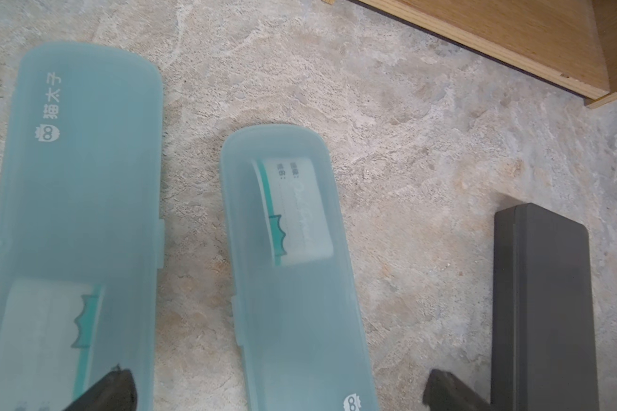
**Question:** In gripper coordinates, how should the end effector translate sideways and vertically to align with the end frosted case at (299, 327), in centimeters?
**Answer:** right: 0.9 and down: 5.2

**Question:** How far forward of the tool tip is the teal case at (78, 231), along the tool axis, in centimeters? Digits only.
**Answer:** 7.2

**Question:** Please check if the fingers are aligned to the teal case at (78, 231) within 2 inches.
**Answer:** nope

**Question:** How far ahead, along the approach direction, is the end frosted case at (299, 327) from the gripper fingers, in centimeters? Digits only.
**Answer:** 6.7

